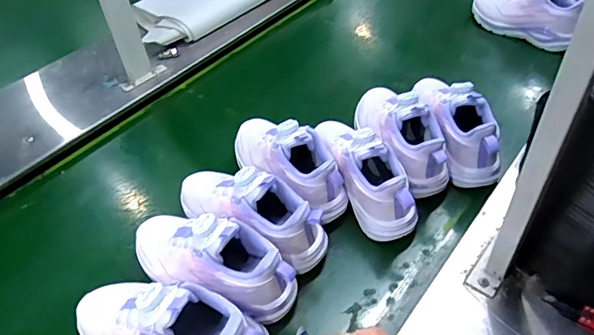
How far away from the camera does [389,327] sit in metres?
0.49

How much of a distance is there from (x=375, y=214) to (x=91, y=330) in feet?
1.13

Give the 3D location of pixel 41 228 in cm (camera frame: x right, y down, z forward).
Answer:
(-35.8, 8.5, 63.4)

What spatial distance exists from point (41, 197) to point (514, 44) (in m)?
0.89

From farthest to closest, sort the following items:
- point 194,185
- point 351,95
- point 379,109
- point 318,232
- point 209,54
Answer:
point 209,54, point 351,95, point 379,109, point 194,185, point 318,232

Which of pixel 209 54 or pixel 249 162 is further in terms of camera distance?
pixel 209 54

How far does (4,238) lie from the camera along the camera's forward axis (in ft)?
2.04

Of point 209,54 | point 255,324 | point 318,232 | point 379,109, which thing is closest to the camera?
point 255,324

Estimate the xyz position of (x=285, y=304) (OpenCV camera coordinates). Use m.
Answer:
(-0.013, 0.148, 0.492)

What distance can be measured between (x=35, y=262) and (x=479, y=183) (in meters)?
0.60

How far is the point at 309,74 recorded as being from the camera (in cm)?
84.7

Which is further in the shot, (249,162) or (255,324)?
(249,162)

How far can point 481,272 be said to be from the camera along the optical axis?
1.634ft

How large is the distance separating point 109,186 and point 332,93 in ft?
1.31

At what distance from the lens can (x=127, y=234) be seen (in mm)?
628

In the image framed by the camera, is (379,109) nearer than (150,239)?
No

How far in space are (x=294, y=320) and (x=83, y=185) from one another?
0.39 meters

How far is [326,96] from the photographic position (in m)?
0.80

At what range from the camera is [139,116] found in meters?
0.79

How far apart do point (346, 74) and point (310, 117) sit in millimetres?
130

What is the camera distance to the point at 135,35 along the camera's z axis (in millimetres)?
769

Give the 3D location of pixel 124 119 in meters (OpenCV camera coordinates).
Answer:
(-0.300, -0.083, 0.789)

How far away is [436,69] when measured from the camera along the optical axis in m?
0.82
